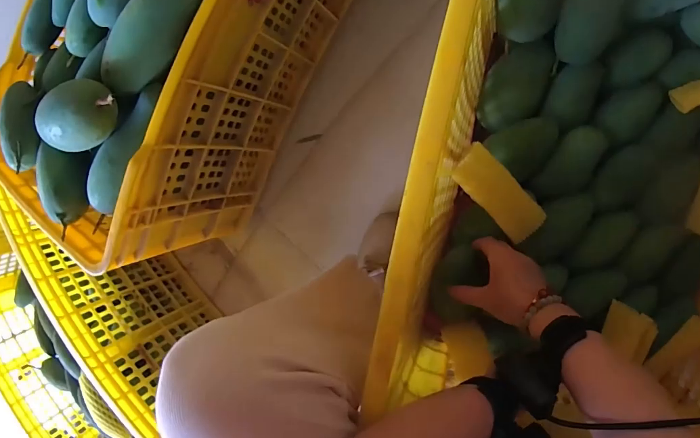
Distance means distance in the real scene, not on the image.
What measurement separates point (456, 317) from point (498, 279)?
0.152 m

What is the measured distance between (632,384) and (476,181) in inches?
10.61

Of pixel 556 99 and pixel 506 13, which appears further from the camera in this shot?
pixel 556 99

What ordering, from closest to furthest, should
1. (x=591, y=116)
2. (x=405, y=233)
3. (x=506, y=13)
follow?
(x=405, y=233)
(x=506, y=13)
(x=591, y=116)

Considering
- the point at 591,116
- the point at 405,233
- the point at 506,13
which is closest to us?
the point at 405,233

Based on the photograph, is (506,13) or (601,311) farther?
(601,311)

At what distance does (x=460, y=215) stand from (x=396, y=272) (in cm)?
27.7

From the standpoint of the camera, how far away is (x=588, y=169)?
451 millimetres

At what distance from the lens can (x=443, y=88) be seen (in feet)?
0.877

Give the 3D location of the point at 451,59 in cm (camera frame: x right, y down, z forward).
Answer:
(6.5, -11.0, 26.3)

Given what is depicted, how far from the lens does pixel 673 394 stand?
1.324 feet

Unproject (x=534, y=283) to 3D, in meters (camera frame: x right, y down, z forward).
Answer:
(0.195, 0.066, 0.409)

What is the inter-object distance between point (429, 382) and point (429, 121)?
0.311 m

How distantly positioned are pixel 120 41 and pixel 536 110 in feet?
1.533

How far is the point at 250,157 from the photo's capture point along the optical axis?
0.588m

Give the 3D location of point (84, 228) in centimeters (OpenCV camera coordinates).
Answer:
(-32.1, 0.1, 42.4)

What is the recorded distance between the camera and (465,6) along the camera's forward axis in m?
0.258

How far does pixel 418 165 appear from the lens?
0.277 meters

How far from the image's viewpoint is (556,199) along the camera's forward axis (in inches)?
18.41

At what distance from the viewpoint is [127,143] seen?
374 millimetres

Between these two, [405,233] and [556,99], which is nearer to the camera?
[405,233]

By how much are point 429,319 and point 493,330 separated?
9.8 centimetres

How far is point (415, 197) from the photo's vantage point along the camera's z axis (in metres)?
0.281
